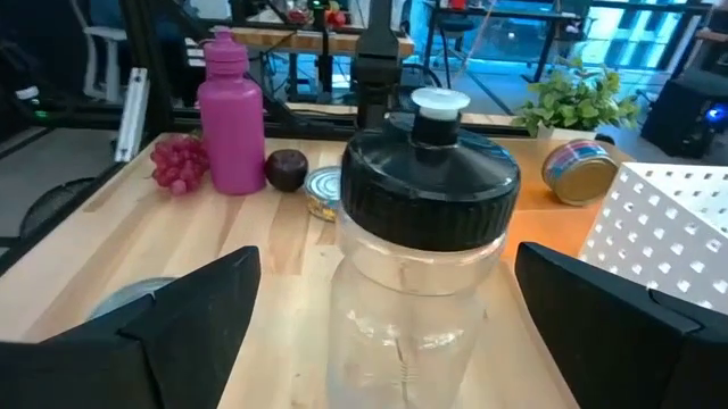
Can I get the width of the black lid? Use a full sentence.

The estimated width of the black lid is 0.060m.

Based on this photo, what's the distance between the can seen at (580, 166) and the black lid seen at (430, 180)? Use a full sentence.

A straight line from the can seen at (580, 166) to the black lid seen at (430, 180) would be 0.443m long.

